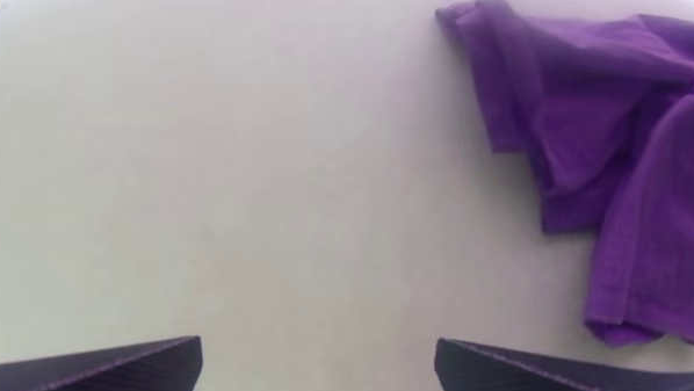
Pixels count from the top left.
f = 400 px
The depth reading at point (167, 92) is 0.252 metres.
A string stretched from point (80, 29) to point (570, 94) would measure 0.391 metres.
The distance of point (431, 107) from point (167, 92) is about 0.178 metres.
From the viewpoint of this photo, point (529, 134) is 0.232 metres away.
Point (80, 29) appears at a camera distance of 0.277 metres.
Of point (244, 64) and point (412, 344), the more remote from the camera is point (244, 64).
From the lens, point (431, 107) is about 0.258 metres away.
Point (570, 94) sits 0.231 metres from the camera.
